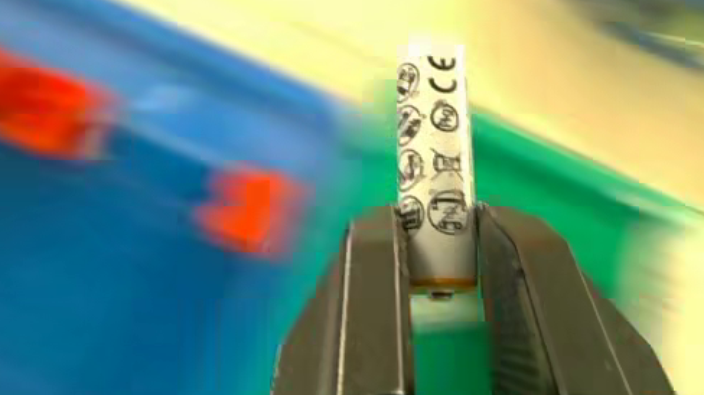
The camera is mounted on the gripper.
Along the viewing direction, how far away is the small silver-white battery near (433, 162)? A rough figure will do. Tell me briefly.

The camera sees the small silver-white battery near (433, 162) at a depth of 4 inches.

